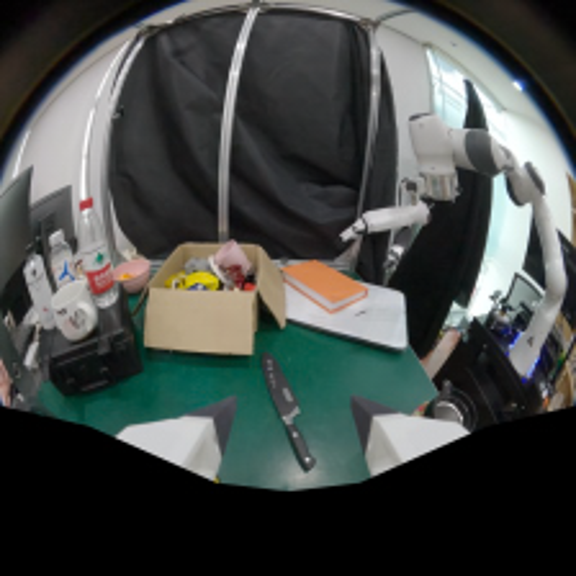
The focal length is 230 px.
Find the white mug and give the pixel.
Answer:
[70, 309]

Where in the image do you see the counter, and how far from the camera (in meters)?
(374, 374), 0.434 meters

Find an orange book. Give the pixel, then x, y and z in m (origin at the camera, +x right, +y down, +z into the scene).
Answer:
(325, 284), at (0.111, -0.016, 0.665)

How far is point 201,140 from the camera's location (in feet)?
1.844

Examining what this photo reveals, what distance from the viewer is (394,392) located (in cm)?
39.1

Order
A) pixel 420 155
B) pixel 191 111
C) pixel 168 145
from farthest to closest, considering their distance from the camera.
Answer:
pixel 168 145
pixel 191 111
pixel 420 155

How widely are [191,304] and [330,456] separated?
1.247 feet

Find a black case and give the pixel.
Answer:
(93, 356)

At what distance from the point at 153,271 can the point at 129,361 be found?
504 millimetres

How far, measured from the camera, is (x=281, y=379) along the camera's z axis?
0.405 metres

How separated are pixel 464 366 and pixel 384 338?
0.511 m

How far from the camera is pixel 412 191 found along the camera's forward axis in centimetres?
38.1

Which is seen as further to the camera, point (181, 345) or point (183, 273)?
point (183, 273)

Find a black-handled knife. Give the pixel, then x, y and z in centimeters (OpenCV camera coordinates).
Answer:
(289, 415), at (0.2, 21.4, 34.0)

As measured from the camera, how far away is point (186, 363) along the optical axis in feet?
1.370

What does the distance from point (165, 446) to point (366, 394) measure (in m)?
0.413

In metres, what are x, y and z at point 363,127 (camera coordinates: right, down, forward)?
(0.267, -0.574, 0.603)

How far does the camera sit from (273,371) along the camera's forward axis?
1.380 ft

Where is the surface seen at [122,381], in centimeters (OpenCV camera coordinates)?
(-34.4, 19.1, 33.8)

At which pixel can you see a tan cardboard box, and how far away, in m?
[207, 312], 0.422 m

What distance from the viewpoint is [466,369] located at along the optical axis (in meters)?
0.610

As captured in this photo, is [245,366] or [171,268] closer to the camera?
[245,366]

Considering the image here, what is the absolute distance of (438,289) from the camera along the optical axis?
1.001m
